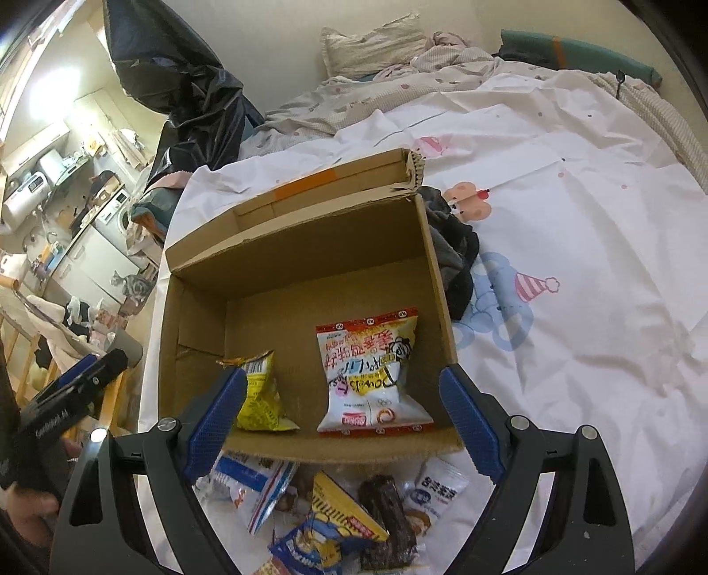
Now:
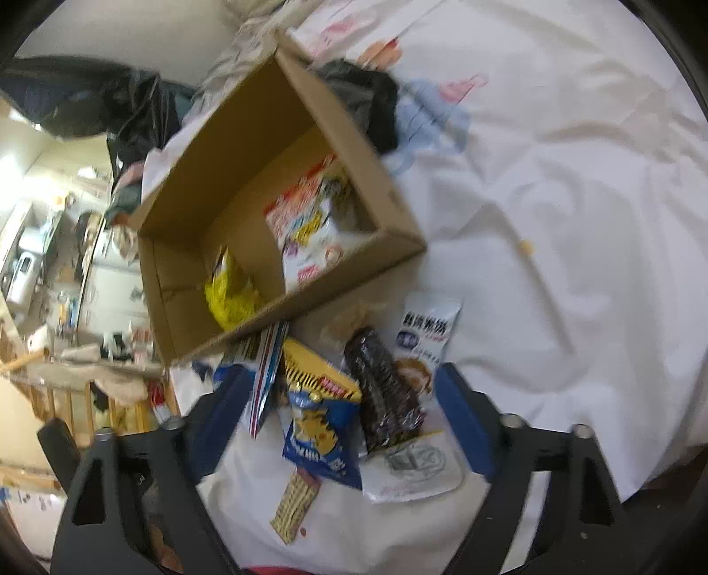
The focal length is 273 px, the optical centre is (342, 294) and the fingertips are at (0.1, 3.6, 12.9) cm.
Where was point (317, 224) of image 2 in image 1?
[380, 383]
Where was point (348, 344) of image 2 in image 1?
[365, 483]
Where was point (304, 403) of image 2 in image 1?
[330, 533]
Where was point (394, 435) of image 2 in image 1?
[389, 562]
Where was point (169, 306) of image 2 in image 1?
[180, 365]
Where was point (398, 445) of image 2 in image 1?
[389, 569]
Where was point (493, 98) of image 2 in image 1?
[557, 309]
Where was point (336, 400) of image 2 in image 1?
[362, 539]
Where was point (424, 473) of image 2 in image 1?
out of view
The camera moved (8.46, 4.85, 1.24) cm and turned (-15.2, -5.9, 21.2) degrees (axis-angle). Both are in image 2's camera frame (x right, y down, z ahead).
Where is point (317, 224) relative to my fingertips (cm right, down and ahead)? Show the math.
Match in image 1: (380, 383)
Lens distortion: small
Corrected for the turn = (380, 383) rotated by (15.2, 5.9, -21.2) degrees = (423, 286)
Parallax in x = 423 - 317 = 106 px
Pixels from centre = 423 - 342 = 81 px
Depth = (focal length * move right - pixels from centre * move ahead) / parallax = (273 * 8.46 - 81 * 1.24) / 106 = (2309.58 - 100.44) / 106 = 2209.14 / 106 = 20.8 cm
Right of the camera = (x - centre x) * depth / focal length = (317 - 342) * 20.8 / 273 = -1.9 cm
Down from the camera = (y - centre y) * depth / focal length = (224 - 294) * 20.8 / 273 = -5.3 cm
From the fingertips = (right, down, depth) - fingertips = (-1.9, -5.3, 20.8) - (0.1, 3.6, 12.9) = (-2.0, -8.9, 7.9) cm
Between the fingers? no
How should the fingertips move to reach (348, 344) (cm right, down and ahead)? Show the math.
Match in image 1: (365, 483)
Lens distortion: too large to triangulate
Depth ≈ 21.4 cm
Right of the camera = (x - centre x) * depth / focal length = (348 - 342) * 21.4 / 273 = 0.5 cm
Down from the camera = (y - centre y) * depth / focal length = (344 - 294) * 21.4 / 273 = 3.9 cm
From the fingertips = (right, down, depth) - fingertips = (0.5, 3.9, 21.4) - (0.1, 3.6, 12.9) = (0.4, 0.3, 8.5) cm
Between the fingers? no
